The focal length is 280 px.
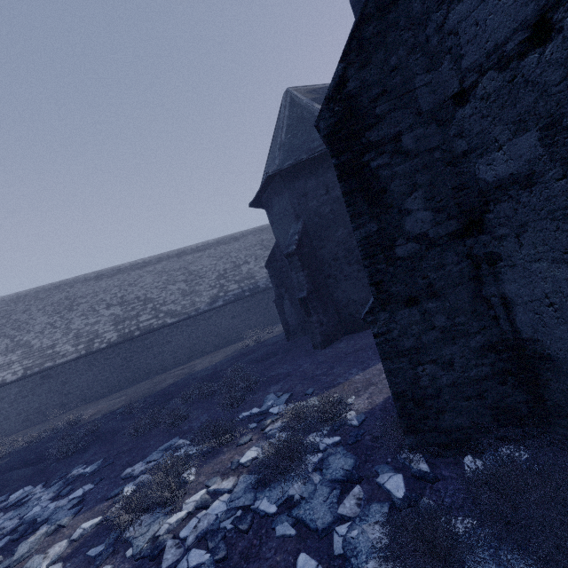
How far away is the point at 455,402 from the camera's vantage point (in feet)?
12.7

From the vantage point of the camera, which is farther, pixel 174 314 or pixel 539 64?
pixel 174 314

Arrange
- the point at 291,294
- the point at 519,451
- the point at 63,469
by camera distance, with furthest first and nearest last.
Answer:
1. the point at 291,294
2. the point at 63,469
3. the point at 519,451

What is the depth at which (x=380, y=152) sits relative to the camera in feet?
12.3

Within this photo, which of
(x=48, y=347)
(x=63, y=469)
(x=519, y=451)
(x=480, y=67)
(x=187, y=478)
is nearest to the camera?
(x=480, y=67)

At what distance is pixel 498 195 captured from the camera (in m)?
3.21

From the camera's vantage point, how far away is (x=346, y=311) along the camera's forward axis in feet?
38.4

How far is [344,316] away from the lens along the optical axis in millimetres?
11773

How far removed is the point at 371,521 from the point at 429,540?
0.70 m

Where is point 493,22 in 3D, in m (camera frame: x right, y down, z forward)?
(2.04, -2.55, 2.78)

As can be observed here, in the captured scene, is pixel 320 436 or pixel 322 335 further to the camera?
pixel 322 335

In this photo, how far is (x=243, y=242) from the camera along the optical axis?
27438 millimetres

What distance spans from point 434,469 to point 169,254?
2607 centimetres

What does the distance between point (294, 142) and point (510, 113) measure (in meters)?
10.2

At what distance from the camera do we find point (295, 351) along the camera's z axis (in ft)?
40.0

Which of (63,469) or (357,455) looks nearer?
(357,455)

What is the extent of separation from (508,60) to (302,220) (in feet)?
30.0

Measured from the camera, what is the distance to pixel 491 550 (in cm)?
263

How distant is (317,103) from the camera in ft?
40.9

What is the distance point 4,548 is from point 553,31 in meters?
11.1

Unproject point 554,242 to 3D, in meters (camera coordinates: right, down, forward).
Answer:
(2.75, -0.42, 2.89)

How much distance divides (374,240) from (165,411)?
9.40 m

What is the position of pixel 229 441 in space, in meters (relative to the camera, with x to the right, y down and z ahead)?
(-1.25, 3.62, 6.52)
